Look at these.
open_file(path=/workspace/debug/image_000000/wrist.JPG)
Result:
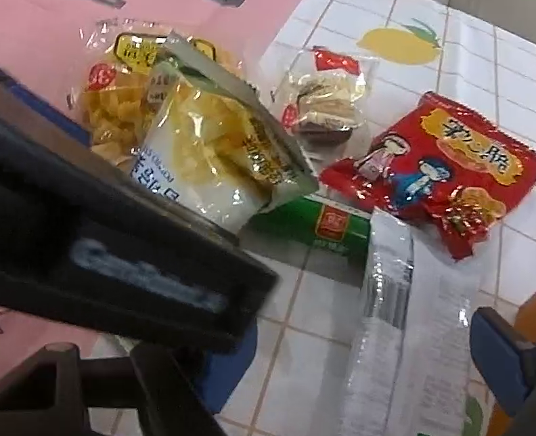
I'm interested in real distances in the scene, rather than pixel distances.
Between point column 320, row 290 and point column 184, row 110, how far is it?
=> 9.9 cm.
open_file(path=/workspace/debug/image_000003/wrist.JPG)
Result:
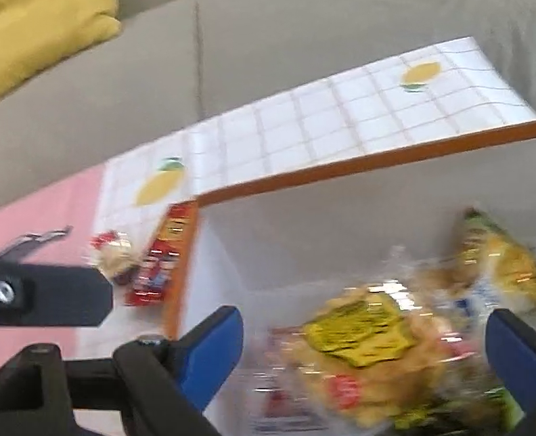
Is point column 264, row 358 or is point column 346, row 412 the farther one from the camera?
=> Point column 264, row 358.
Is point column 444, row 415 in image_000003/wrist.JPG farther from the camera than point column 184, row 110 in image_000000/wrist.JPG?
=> Yes.
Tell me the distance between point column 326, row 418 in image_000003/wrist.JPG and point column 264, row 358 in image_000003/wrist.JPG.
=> 10.9 cm.
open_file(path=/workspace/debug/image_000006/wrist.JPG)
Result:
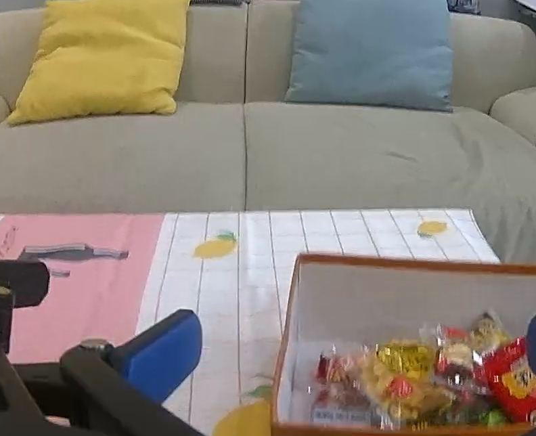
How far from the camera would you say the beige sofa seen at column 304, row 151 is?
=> 101.4 cm.
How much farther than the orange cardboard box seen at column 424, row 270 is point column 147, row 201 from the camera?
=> 38.3 cm.
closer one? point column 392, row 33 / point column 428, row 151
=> Point column 428, row 151.
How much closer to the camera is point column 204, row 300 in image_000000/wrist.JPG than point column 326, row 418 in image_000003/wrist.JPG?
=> 17.4 cm.
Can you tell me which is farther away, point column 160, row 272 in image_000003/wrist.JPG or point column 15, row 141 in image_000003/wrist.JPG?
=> Point column 15, row 141 in image_000003/wrist.JPG.
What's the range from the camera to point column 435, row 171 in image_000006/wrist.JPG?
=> 92.9 cm.
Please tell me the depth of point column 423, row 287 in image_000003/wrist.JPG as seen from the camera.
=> 26.7 cm.
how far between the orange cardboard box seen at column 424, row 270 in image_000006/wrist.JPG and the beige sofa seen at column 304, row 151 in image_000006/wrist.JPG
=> 57.5 cm.
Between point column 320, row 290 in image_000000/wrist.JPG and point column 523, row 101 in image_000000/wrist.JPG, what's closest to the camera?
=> Point column 320, row 290 in image_000000/wrist.JPG.
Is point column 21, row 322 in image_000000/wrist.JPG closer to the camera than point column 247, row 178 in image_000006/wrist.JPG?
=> Yes.
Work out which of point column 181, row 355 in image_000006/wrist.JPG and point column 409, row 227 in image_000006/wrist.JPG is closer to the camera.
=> Point column 181, row 355 in image_000006/wrist.JPG.
